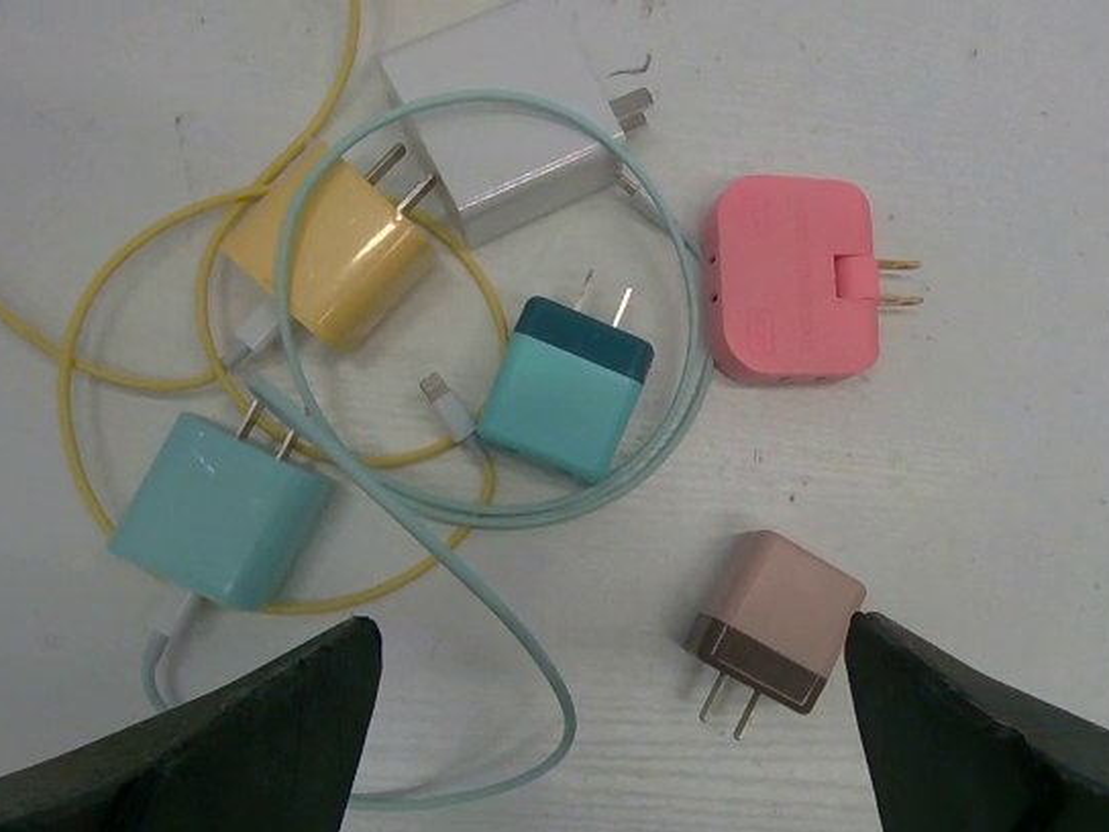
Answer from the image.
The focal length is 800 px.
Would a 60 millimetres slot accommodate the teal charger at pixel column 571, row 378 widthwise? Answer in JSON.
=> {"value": true}
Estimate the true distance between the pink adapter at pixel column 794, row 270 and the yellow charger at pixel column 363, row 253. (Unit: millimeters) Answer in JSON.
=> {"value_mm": 129}
